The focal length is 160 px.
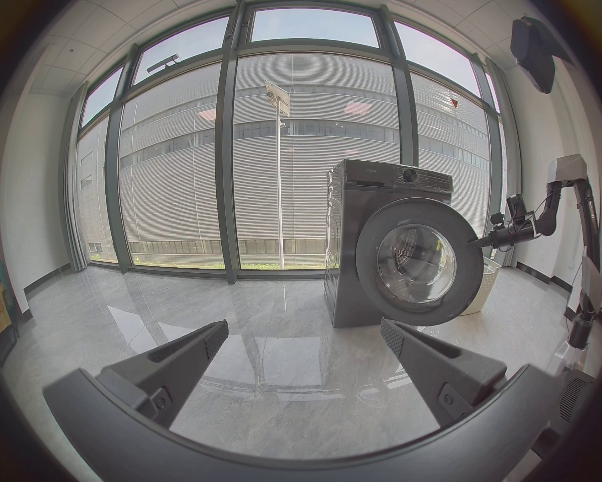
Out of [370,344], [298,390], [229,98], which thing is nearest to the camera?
[298,390]

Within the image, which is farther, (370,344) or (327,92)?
(327,92)

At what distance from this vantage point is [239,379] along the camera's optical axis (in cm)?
51.4

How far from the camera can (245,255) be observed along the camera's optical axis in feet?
4.434

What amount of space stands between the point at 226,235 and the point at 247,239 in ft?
0.666

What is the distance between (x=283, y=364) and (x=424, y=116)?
2.015 meters

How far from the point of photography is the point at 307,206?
1247mm

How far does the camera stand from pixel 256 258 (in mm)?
1361

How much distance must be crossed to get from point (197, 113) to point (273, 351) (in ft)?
5.772

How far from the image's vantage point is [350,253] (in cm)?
67.1

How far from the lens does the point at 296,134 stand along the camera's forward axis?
110.2 cm

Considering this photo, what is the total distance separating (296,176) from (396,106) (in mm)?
1089

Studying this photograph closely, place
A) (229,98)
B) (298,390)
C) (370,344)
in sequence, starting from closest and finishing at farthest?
1. (298,390)
2. (370,344)
3. (229,98)

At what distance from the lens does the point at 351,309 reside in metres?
0.752

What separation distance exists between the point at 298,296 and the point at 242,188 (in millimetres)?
918

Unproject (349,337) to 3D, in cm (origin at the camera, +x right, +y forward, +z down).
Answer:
(24.9, 73.6, 49.3)

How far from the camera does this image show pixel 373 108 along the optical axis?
1.032 m

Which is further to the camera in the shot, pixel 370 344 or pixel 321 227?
pixel 321 227

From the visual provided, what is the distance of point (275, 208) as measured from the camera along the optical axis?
4.104 ft

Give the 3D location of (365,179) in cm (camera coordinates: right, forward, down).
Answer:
(24.9, 57.6, -23.3)

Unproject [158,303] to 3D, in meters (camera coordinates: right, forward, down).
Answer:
(-1.045, 0.914, 0.461)

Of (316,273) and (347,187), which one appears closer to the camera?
(347,187)

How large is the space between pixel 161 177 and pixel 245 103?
3.223 feet
